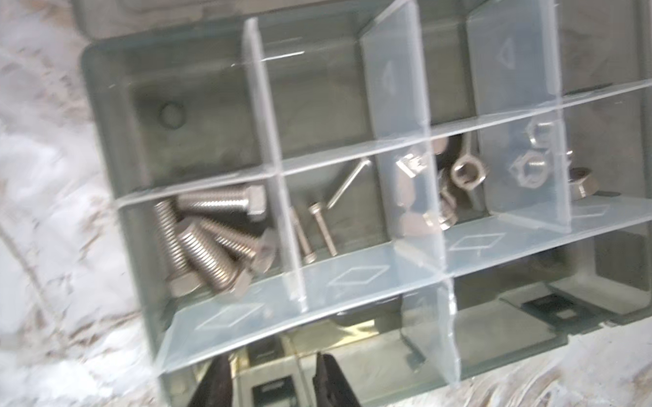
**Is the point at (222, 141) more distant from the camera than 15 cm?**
Yes

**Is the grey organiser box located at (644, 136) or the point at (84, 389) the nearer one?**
The point at (84, 389)

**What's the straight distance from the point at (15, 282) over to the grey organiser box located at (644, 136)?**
37.5 cm

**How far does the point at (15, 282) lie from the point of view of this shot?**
16.9 cm

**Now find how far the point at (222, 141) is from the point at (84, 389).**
16.7 cm

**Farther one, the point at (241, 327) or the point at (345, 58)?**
The point at (345, 58)

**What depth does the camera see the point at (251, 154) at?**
19.8 cm

